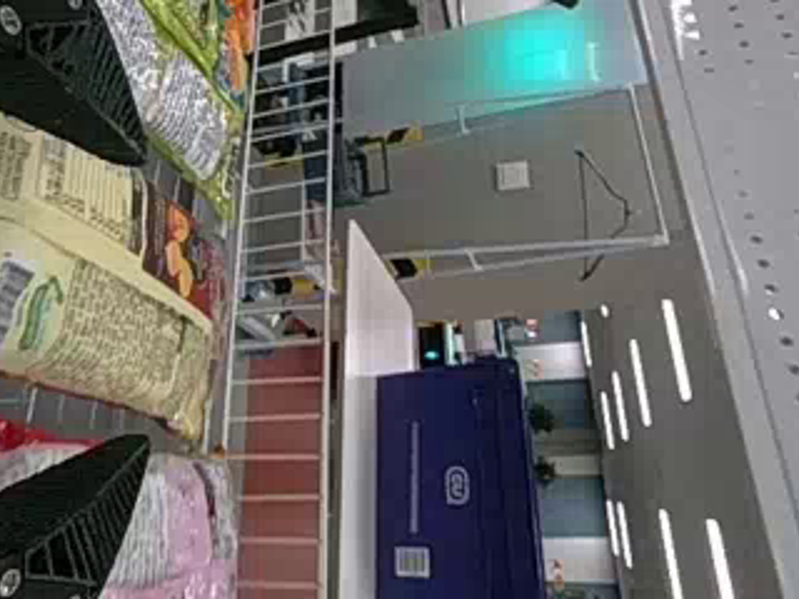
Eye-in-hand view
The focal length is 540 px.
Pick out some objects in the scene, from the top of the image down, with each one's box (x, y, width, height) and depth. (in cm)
- white board: [337, 222, 80, 377]; 136.9 cm
- dark blue box: [377, 359, 170, 240]; 107.7 cm

